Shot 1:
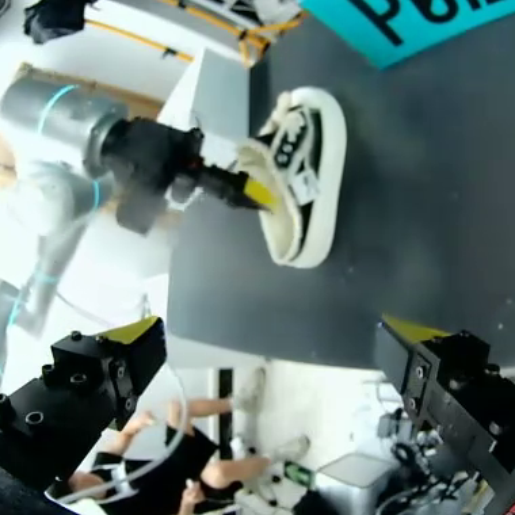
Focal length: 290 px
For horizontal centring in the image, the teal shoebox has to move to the left.
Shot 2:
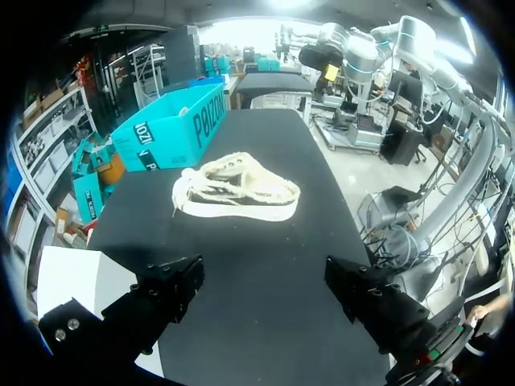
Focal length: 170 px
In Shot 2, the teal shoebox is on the left.
